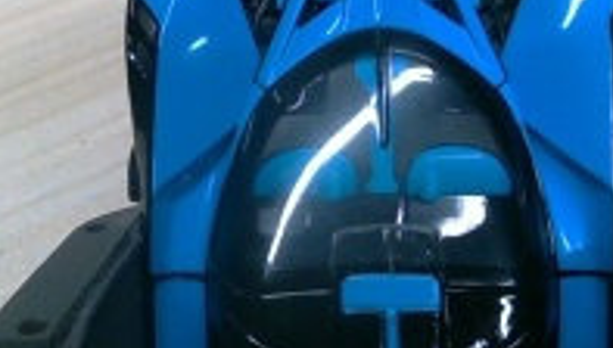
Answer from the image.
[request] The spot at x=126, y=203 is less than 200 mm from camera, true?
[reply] yes
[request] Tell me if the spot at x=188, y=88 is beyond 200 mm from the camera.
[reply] no
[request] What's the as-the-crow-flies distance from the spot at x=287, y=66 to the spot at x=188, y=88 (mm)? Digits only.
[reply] 13
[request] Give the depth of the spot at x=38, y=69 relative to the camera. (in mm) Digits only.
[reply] 162
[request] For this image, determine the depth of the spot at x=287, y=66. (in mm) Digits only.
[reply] 83
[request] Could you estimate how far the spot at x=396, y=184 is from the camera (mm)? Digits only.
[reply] 78
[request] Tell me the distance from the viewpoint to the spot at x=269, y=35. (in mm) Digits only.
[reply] 84
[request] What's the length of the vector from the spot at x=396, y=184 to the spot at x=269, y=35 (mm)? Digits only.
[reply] 24
